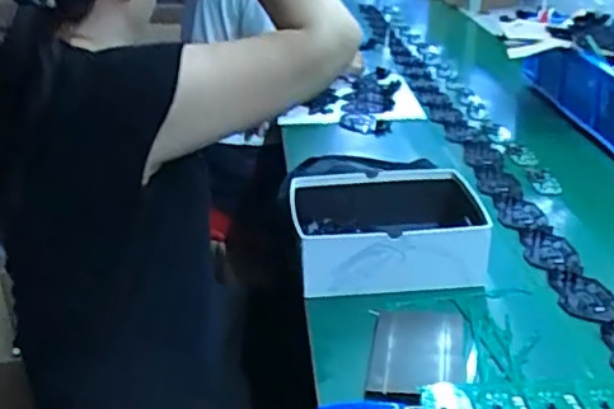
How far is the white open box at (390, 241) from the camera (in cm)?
95.3
